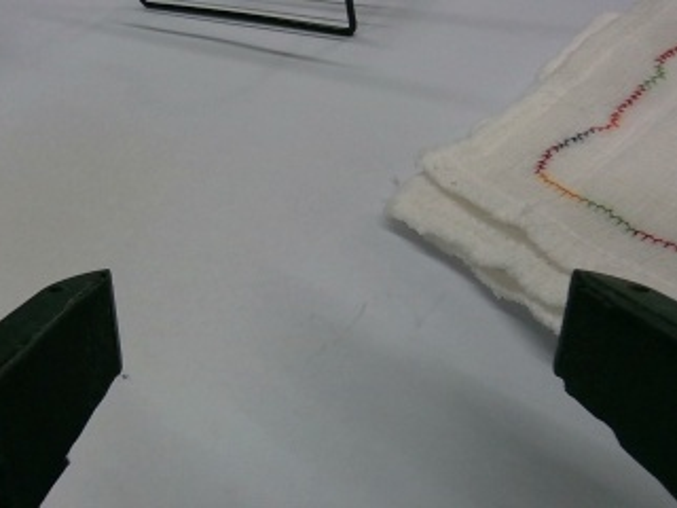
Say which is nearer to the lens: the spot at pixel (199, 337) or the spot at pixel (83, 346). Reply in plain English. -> In the comparison between the spot at pixel (199, 337) and the spot at pixel (83, 346), the closer to the camera is the spot at pixel (83, 346).
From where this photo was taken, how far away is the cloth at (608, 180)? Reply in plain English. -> The scene depth at the cloth at (608, 180) is 6.7 inches.
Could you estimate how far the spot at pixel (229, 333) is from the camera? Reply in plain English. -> Along the camera's viewing axis, the spot at pixel (229, 333) is 6.2 inches out.
